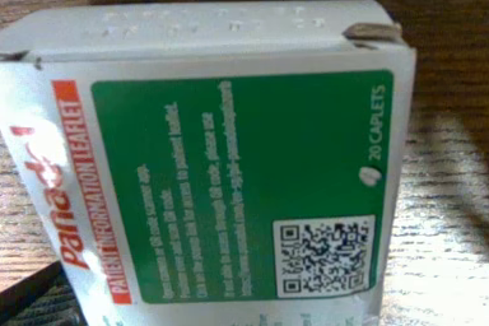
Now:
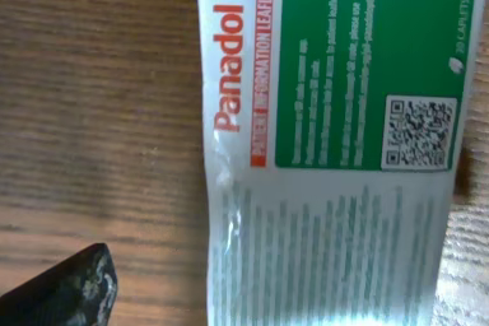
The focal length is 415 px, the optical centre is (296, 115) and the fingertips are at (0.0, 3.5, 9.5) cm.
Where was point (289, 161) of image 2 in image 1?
[160, 296]
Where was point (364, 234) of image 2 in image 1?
out of view
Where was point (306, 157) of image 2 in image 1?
[180, 291]
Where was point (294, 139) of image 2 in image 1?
[160, 275]
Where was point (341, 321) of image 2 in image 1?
out of view
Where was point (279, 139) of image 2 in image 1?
[140, 276]
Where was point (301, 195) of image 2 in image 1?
out of view
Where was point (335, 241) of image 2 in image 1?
out of view
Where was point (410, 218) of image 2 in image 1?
out of view
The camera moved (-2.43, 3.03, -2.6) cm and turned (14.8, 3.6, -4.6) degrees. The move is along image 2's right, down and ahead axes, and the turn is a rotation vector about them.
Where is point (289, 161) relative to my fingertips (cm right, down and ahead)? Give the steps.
In image 1: (160, 296)
Lens distortion: small
With the camera's turn undone = (160, 296) rotated by (-14.8, -3.6, 4.6) degrees = (83, 435)
Disparity in y = 435 - 161 = 274 px
Pixels from centre = 435 - 115 = 320 px
Depth = (focal length · move down - pixels from centre · move ahead) / disparity = (415 · 3.03 - 320 · (-2.6)) / 274 = (1257.45 - (-832)) / 274 = 2089.45 / 274 = 7.6 cm
Right of the camera = (x - centre x) · depth / focal length = (289 - 296) · 7.6 / 415 = -0.1 cm
Down from the camera = (y - centre y) · depth / focal length = (161 - 115) · 7.6 / 415 = 0.8 cm
Offset = (right, down, depth) - fingertips = (-0.1, 0.8, 7.6) - (0.0, 3.5, 9.5) = (-0.1, -2.7, -1.9) cm
Is that point where the fingertips would close? no
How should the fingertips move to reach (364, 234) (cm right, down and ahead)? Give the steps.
In image 1: out of view, so can't triangulate
Estimated depth ≈ 8.0 cm
Right of the camera = (x - centre x) · depth / focal length = (364 - 296) · 8.0 / 415 = 1.3 cm
Down from the camera = (y - centre y) · depth / focal length = (234 - 115) · 8.0 / 415 = 2.3 cm
Offset = (right, down, depth) - fingertips = (1.3, 2.3, 8.0) - (0.0, 3.5, 9.5) = (1.3, -1.2, -1.5) cm
Is that point where the fingertips would close? maybe
